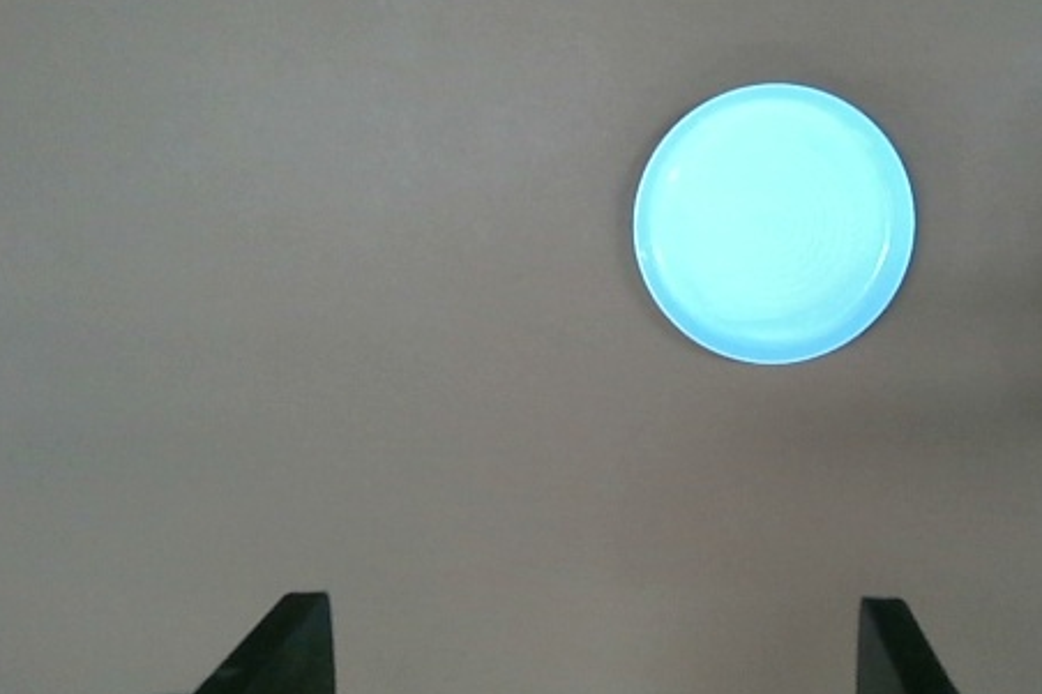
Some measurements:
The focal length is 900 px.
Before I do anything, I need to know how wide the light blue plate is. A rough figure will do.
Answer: The light blue plate: about 19cm.
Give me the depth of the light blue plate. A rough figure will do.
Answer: Approximately 61cm.
